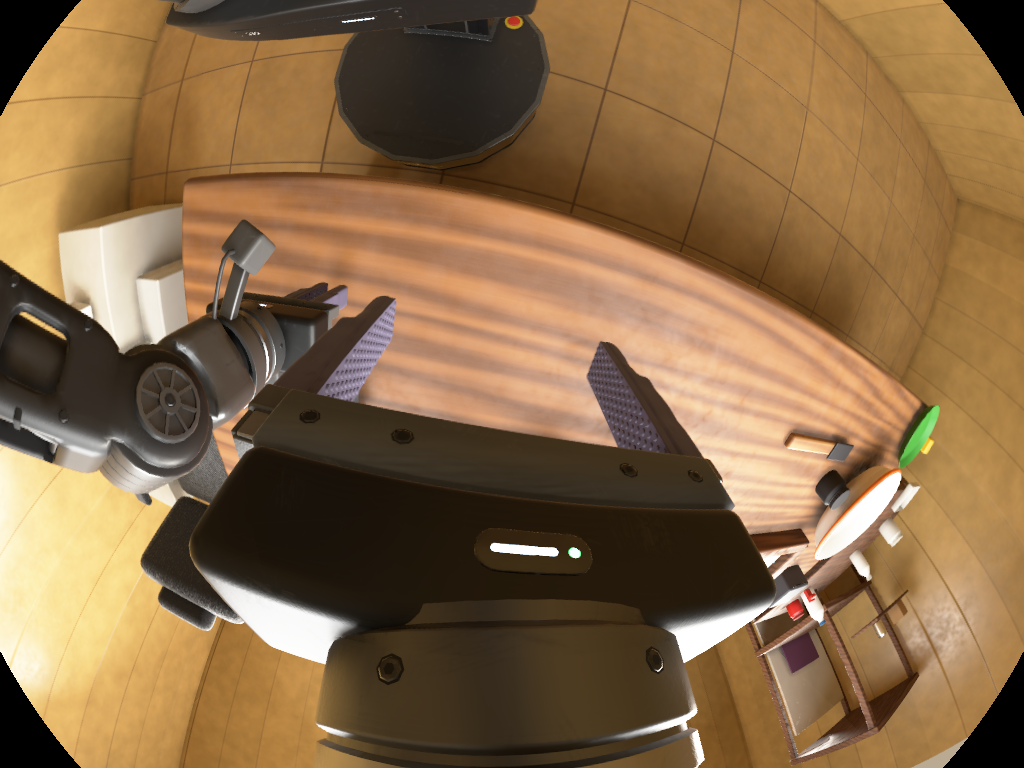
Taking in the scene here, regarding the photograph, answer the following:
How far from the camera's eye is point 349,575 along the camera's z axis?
3.9 centimetres

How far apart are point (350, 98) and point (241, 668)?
3.81 meters

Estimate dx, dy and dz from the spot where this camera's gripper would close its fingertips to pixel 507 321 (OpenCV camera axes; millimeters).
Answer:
(2, -64, 302)

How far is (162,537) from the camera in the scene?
2.543ft

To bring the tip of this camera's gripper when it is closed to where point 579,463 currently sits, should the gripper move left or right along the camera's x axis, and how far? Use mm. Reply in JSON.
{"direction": "right", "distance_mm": 23}

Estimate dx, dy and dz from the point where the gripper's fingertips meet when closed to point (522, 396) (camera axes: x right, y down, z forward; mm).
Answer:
(25, 44, 365)

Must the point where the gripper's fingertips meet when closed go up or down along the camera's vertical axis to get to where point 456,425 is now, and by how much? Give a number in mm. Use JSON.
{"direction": "down", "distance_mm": 33}

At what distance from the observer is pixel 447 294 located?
0.46 meters

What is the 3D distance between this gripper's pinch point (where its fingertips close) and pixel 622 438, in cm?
8.4

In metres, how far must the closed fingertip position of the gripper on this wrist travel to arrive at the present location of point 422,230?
0.31

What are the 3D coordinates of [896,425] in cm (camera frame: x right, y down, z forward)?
(139.6, 15.1, 69.6)

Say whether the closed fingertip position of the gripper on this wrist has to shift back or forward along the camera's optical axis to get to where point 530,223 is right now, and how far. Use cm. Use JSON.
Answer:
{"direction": "forward", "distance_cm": 23.4}

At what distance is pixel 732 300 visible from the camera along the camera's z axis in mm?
477

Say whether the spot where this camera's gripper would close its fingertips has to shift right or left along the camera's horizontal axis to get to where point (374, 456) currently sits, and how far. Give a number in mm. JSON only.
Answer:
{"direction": "left", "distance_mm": 17}

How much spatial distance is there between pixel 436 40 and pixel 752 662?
4934 mm

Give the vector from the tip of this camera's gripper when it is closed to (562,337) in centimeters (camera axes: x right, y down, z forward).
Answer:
(8.2, -4.4, 31.8)

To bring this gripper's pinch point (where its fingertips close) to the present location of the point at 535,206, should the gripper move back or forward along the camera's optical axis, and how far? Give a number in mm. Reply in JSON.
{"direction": "forward", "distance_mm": 228}

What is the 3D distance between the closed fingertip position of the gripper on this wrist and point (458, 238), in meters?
0.30

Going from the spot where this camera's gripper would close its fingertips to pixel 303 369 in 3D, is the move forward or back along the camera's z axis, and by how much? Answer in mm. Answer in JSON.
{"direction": "back", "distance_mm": 89}

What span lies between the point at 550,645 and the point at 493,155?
114.8 cm
